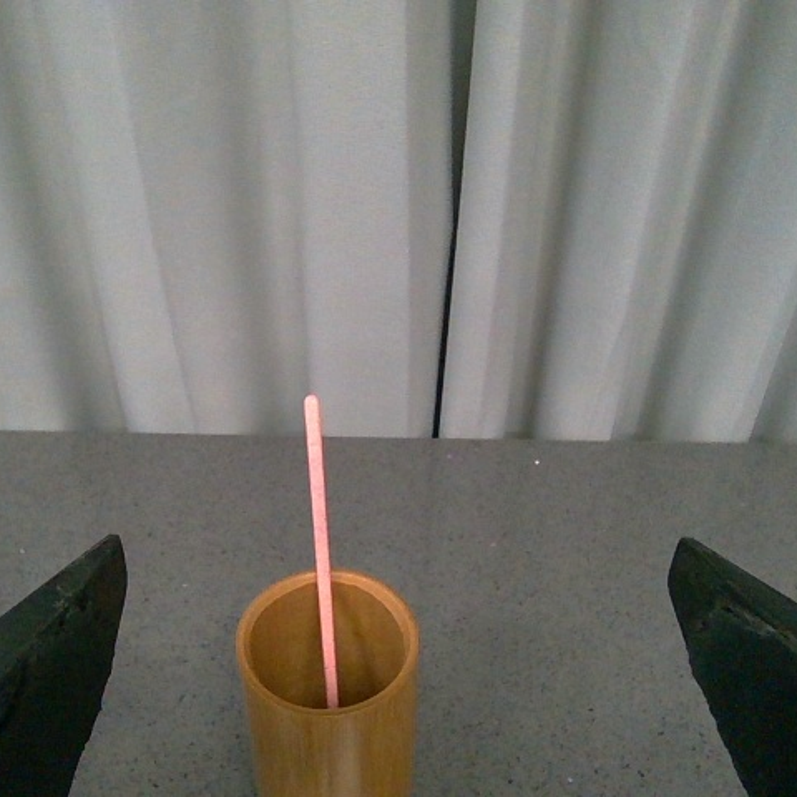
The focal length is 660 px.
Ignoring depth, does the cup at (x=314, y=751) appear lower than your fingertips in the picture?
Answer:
Yes.
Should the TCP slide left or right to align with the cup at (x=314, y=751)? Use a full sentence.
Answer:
From the hand's current position, the cup at (x=314, y=751) is to the left.
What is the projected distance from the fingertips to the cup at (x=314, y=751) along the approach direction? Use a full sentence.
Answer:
Looking down the gripper's axis, the fingertips are behind the cup at (x=314, y=751) by 82 mm.
